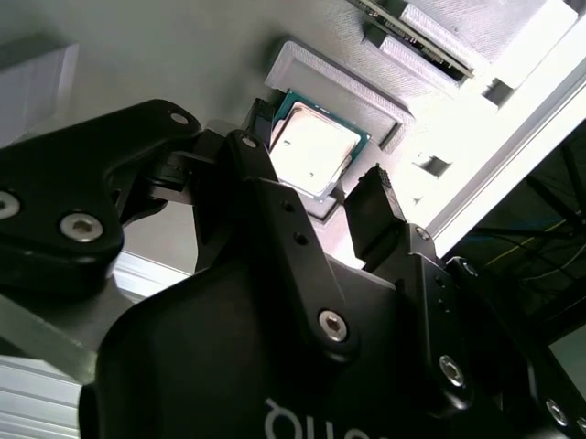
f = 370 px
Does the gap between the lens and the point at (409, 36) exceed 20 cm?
No.
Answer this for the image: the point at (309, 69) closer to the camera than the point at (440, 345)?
No.
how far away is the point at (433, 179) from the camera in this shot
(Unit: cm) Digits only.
17.7
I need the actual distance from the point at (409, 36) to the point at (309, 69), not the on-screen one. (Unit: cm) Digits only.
3.6
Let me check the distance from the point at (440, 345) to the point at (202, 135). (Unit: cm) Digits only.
8.9
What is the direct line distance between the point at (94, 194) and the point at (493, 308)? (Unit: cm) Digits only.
10.8
